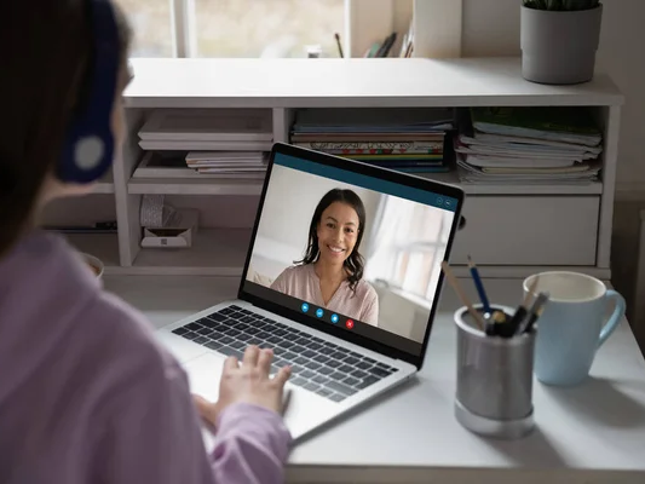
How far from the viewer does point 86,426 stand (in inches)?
32.1

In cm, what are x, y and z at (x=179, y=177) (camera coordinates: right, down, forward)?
(-23, -10, 167)

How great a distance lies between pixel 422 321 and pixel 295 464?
12.0 inches

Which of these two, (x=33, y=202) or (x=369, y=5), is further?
(x=369, y=5)

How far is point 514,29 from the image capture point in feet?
6.04

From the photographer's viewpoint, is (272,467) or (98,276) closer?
(272,467)

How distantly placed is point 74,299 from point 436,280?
65cm

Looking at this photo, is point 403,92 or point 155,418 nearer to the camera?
point 155,418

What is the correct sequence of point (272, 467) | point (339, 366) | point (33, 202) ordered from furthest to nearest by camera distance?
point (339, 366) → point (272, 467) → point (33, 202)

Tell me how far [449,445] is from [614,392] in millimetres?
255

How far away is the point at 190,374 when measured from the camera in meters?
1.32

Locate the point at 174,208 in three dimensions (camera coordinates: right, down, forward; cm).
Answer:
(-26, -6, 185)

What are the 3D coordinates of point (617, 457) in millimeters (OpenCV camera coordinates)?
(327, 239, 1153)

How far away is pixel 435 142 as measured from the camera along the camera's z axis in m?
1.64

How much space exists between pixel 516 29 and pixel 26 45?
1271mm

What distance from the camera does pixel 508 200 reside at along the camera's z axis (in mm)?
1616

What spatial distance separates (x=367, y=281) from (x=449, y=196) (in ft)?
0.53

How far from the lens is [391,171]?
1428 millimetres

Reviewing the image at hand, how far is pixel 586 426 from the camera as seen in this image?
1.22 metres

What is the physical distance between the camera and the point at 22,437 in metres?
0.82

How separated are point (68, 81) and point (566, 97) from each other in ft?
3.20

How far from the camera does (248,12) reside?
2083mm

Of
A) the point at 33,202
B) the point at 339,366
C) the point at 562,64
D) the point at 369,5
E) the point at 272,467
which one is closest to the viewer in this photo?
the point at 33,202
